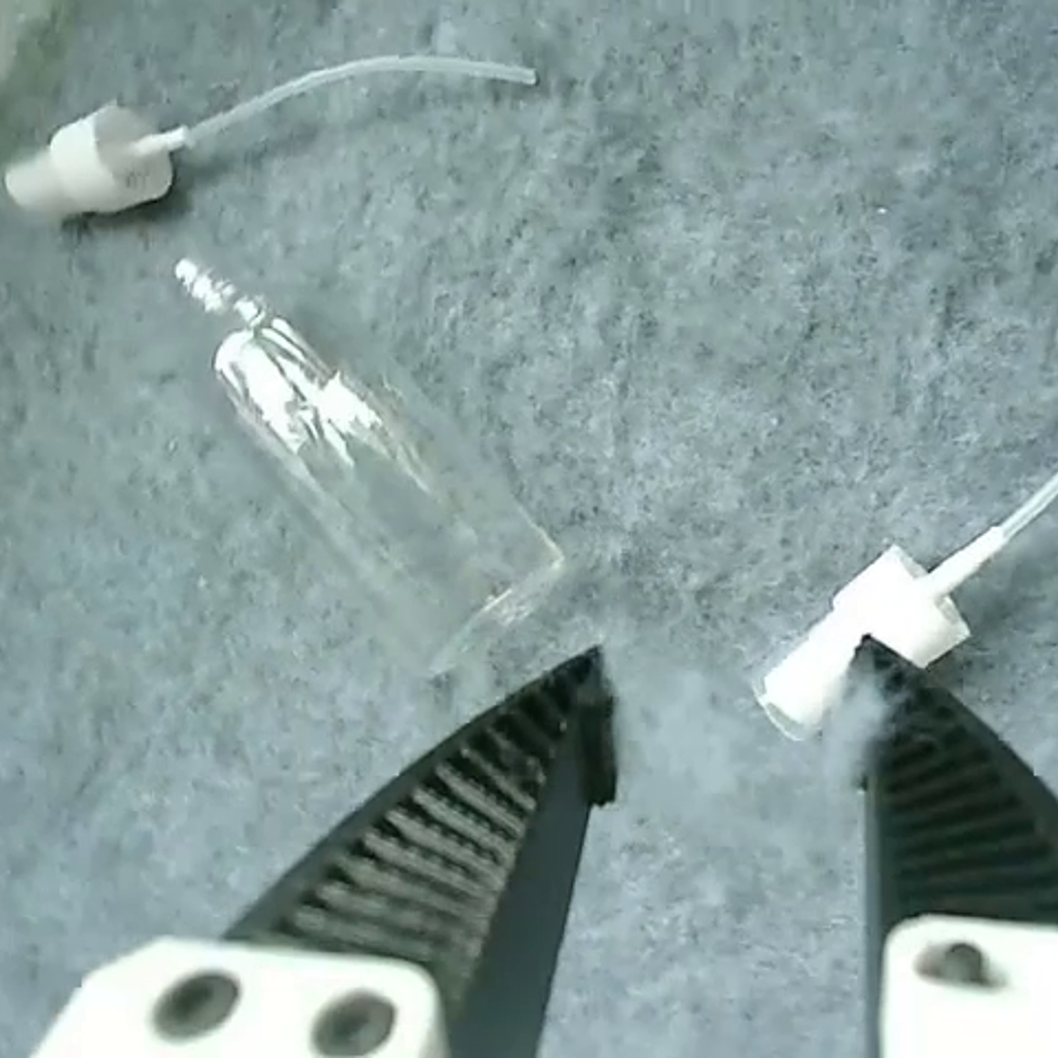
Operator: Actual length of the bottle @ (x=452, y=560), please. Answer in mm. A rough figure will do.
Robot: 105 millimetres
